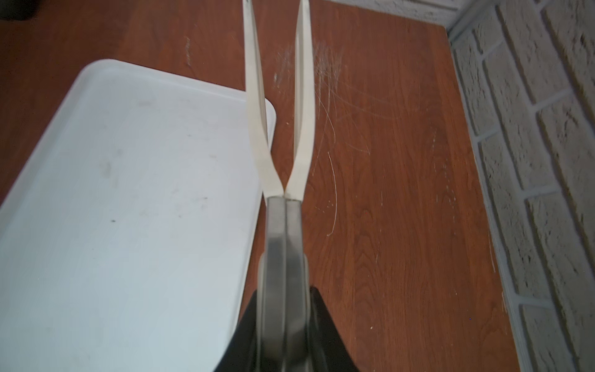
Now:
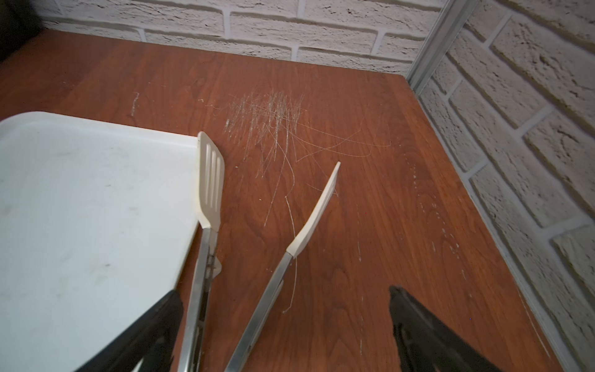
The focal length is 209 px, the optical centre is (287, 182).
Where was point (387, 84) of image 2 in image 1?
[426, 37]
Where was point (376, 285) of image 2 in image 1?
[391, 222]
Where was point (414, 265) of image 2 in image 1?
[419, 211]
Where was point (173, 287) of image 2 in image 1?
[254, 215]
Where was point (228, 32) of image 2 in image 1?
out of view
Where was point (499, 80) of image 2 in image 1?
[536, 50]
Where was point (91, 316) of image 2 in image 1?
[204, 230]
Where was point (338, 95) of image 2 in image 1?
[377, 50]
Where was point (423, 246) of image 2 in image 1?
[429, 198]
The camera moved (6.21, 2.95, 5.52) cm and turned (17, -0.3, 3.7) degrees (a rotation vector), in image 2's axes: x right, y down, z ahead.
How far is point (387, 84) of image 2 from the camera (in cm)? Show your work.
Match in image 1: (426, 37)
Lens distortion: small, but non-square pixels can throw off triangulation
Estimated depth ≈ 40.7 cm
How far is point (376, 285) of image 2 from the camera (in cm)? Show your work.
Match in image 1: (391, 222)
Lens distortion: small, but non-square pixels can throw off triangulation
Estimated depth ≈ 20.0 cm
